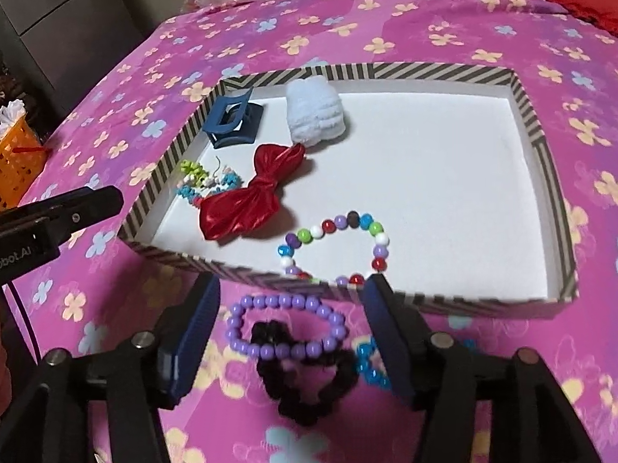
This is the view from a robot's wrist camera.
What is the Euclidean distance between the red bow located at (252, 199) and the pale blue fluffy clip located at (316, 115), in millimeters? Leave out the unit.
87

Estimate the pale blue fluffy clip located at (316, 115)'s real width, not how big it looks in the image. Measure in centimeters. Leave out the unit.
4.9

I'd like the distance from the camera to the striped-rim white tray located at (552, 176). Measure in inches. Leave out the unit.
6.0

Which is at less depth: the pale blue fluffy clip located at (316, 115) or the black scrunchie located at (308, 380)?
black scrunchie

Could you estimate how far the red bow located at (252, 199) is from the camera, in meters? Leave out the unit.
0.236

